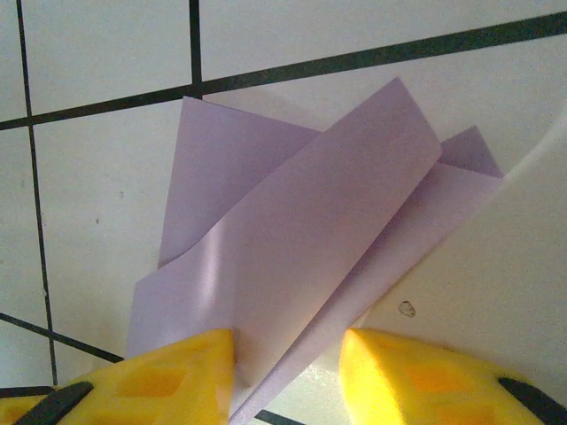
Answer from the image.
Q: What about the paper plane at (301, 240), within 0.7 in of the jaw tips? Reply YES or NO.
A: NO
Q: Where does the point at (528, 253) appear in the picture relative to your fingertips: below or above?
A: above
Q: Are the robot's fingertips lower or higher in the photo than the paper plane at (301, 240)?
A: lower
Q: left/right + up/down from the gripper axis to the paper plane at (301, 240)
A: 0.1 in right / 1.1 in up
